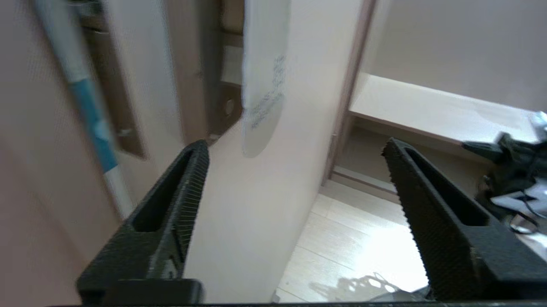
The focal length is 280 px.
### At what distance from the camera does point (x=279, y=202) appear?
65.1 centimetres

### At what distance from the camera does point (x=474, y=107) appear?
131.0 centimetres

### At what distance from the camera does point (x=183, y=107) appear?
20.2 centimetres

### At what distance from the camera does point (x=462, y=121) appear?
121.3 centimetres

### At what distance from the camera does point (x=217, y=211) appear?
36.2 centimetres

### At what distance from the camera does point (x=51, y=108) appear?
16.8 centimetres

